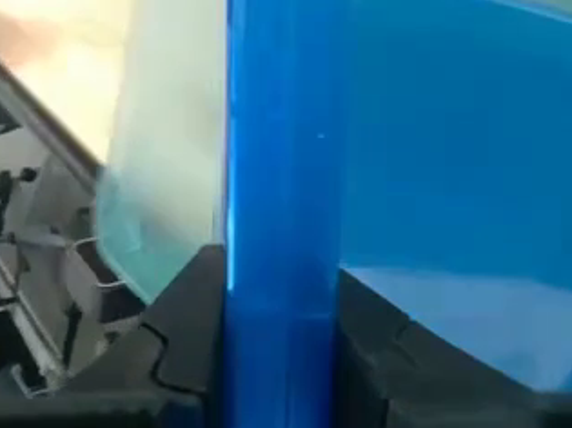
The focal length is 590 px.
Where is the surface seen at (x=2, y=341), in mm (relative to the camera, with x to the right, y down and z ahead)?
(-1122, 510, 2241)

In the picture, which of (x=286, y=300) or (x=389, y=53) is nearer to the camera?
(x=286, y=300)

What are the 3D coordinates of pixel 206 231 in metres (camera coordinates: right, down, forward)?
(-0.044, 0.009, 0.321)

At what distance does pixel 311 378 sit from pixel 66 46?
15.80 inches

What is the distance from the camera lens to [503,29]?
193 mm

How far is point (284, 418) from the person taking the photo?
0.253 ft

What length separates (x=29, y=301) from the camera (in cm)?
240.3

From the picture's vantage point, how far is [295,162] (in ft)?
0.232

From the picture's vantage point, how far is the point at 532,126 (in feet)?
0.627

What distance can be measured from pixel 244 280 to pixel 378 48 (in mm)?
165

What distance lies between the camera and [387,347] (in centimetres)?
7.0

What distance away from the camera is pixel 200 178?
0.318m

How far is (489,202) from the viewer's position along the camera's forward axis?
0.665 ft

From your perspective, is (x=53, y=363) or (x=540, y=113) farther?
(x=53, y=363)

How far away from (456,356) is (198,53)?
0.881ft

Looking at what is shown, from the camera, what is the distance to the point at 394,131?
21.9 centimetres

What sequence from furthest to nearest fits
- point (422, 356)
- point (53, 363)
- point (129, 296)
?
1. point (53, 363)
2. point (129, 296)
3. point (422, 356)

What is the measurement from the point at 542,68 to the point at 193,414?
0.173 metres

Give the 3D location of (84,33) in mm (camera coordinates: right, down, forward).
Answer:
(-141, -127, 391)

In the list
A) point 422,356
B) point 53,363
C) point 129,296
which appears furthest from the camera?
point 53,363

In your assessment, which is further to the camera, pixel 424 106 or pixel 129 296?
pixel 129 296

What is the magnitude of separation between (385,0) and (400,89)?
33 millimetres

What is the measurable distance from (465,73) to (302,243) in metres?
0.150
